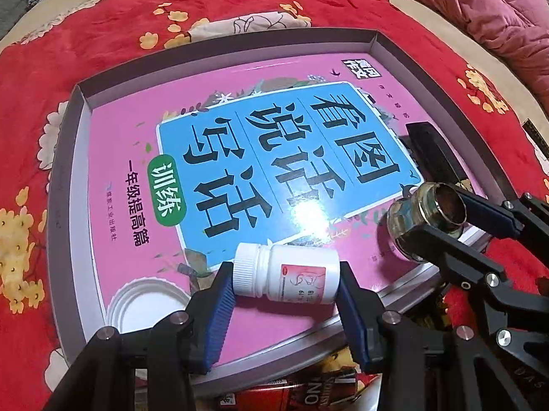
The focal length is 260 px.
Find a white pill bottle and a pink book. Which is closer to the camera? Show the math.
White pill bottle: at (303, 280), depth ≈ 10.4 cm
Pink book: at (131, 168), depth ≈ 14.7 cm
Depths: 10.4 < 14.7
Closer: white pill bottle
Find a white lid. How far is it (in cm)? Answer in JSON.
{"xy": [145, 307], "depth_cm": 10.6}
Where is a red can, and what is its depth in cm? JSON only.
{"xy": [290, 398], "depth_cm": 10.5}
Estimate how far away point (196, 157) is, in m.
0.156
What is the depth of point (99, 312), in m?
0.104
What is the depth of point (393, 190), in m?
0.164
